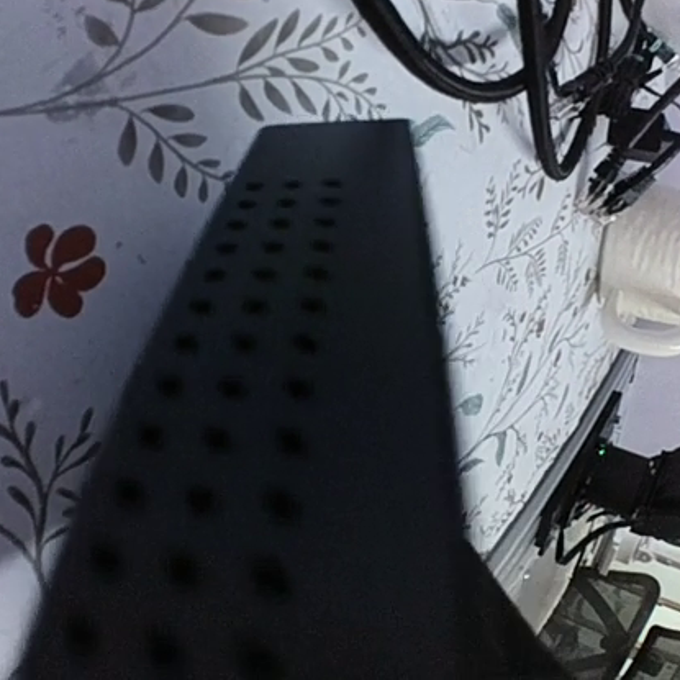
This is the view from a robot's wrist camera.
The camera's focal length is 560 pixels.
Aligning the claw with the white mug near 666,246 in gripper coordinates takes 20.3 cm right and 3.0 cm down.
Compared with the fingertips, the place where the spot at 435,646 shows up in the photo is lower.
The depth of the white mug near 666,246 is 31.6 cm.
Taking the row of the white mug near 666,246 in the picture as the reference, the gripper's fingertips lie below it.
